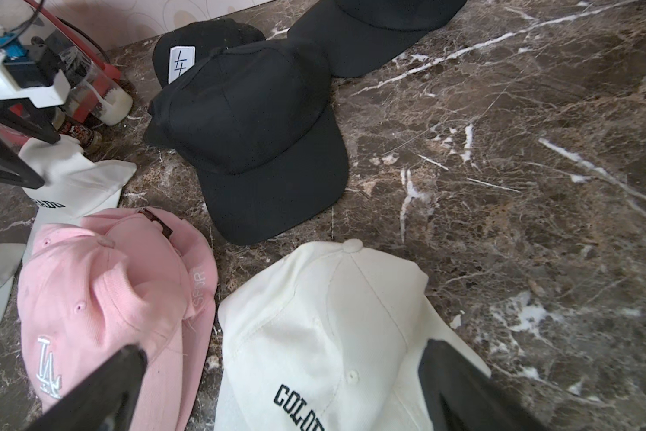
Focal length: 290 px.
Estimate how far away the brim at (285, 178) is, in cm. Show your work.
Physical size ≈ 16.9 cm
Edge pixels: (210, 215), (345, 150)
Size in the image = sqrt((345 - 210)^2 + (215 - 150)^2) = 150 px
Distance from the camera = focal length * physical size / size in the image = 290 * 16.9 / 150 = 32.7 cm
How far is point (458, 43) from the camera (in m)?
0.327
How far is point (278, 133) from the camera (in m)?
0.308
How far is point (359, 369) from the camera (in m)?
0.170
